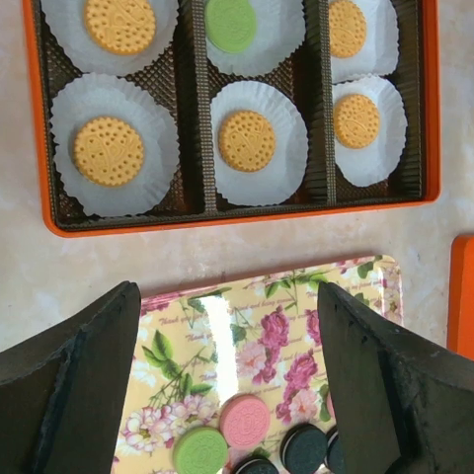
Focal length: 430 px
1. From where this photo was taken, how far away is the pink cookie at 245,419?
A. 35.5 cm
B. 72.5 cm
A
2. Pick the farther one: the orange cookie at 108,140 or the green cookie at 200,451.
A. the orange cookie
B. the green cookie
B
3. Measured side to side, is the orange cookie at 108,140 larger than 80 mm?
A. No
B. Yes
A
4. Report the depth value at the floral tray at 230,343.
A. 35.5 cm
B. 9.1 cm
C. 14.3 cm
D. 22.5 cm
A
